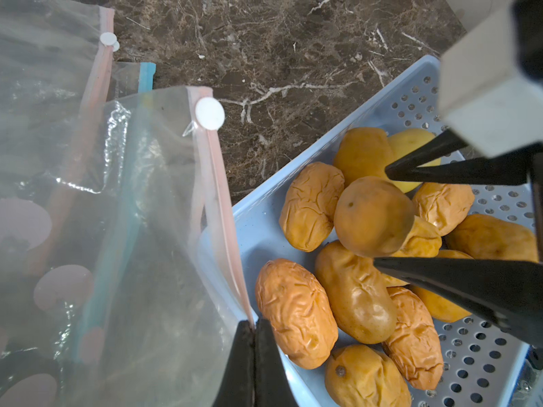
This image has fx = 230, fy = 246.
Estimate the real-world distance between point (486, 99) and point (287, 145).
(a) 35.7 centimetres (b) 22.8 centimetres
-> (b) 22.8 centimetres
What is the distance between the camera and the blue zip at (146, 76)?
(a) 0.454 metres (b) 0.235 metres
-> (b) 0.235 metres
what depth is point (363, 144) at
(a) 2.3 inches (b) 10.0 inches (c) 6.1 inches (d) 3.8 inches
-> (b) 10.0 inches
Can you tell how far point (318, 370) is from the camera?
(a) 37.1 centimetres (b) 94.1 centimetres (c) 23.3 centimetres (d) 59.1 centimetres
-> (c) 23.3 centimetres
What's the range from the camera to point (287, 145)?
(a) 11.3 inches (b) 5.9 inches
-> (a) 11.3 inches
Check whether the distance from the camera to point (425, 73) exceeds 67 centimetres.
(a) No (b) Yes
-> (a) No
